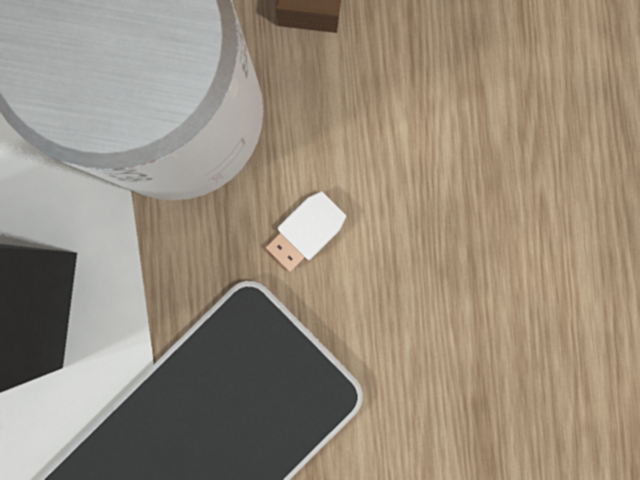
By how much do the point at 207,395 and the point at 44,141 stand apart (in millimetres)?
137

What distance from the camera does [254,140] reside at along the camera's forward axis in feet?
1.026

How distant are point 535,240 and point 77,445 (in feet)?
0.678

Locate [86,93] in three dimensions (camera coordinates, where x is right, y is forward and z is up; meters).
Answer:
(-0.065, 0.218, 0.041)

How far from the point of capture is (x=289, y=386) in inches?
12.45

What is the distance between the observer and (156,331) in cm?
32.6

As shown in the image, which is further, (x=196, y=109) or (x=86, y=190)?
(x=86, y=190)

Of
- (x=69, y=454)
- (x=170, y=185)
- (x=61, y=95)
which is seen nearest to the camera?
(x=61, y=95)

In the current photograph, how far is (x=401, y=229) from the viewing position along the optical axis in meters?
0.328

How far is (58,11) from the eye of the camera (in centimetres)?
21.9

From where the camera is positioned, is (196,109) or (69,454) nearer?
(196,109)

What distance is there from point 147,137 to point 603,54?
20.9cm

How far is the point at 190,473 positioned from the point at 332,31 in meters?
0.191

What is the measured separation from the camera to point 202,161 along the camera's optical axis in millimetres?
257

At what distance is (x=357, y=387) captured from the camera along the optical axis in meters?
0.317

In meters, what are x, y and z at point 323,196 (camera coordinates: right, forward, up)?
(0.001, 0.320, 0.018)

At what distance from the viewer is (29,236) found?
0.327 metres
